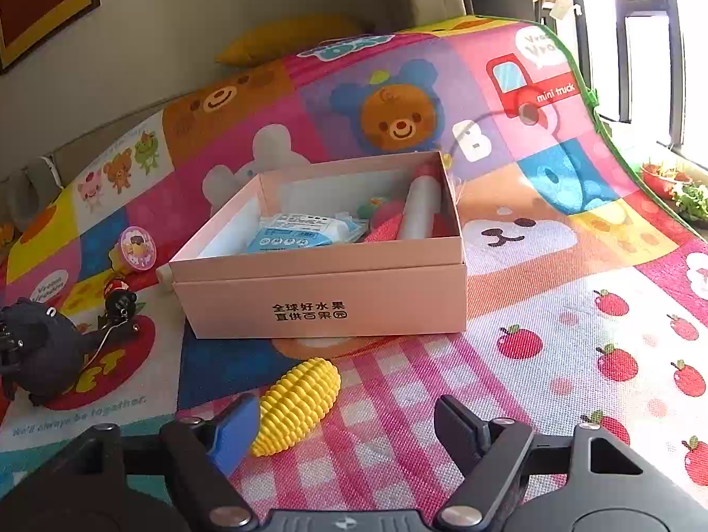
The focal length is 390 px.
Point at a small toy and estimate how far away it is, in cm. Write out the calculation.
Position in the image: (303, 395)
Endpoints: (270, 387), (312, 429)
Apparent size = sqrt((312 - 270)^2 + (429 - 387)^2) = 59 px
True size: about 3.0 cm
Depth = focal length * true size / apparent size = 390 * 3.0 / 59 = 19.8 cm
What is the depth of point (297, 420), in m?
0.187
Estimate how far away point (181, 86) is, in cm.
110.5
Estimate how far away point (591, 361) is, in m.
0.205
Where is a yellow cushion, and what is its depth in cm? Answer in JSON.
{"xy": [271, 41], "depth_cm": 84.8}
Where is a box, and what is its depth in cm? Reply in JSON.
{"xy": [391, 286], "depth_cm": 23.3}
